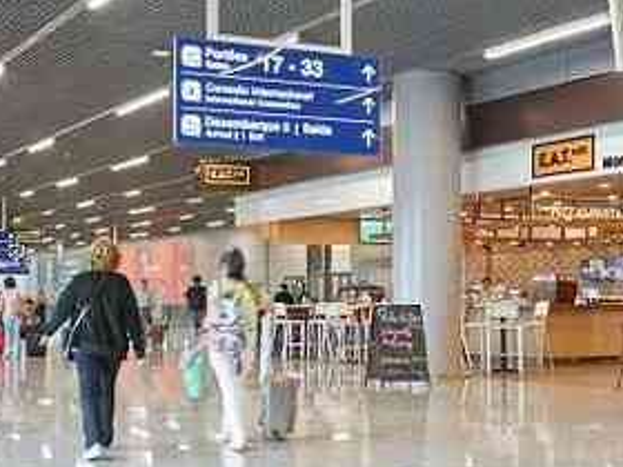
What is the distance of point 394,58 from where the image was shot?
15.0 m

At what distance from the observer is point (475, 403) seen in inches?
467

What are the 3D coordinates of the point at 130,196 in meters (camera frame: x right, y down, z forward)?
(-4.81, -0.97, 32.20)

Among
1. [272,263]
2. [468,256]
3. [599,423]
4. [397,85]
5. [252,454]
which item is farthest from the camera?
[272,263]

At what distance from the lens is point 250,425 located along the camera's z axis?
32.8 feet

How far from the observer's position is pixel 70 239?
51481mm

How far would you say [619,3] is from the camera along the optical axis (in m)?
10.4

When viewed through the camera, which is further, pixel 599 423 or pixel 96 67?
pixel 96 67

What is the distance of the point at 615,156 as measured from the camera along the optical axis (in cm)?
1415

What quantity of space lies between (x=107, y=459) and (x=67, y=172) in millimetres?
19350

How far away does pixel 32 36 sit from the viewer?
1349 centimetres

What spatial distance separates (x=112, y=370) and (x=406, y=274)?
26.2ft

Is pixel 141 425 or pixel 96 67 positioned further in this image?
pixel 96 67

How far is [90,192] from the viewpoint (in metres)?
31.0

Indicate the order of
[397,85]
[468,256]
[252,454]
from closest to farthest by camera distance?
[252,454]
[397,85]
[468,256]

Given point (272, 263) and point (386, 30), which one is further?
point (272, 263)

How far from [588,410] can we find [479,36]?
470cm

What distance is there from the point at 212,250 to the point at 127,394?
92.4 feet

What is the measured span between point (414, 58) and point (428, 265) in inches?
104

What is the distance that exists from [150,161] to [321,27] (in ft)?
39.8

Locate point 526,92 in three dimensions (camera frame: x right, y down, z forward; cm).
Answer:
(278, -183, 1541)

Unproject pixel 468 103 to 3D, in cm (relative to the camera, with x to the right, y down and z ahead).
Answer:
(216, -178, 1637)

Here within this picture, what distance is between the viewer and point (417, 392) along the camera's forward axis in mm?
13352
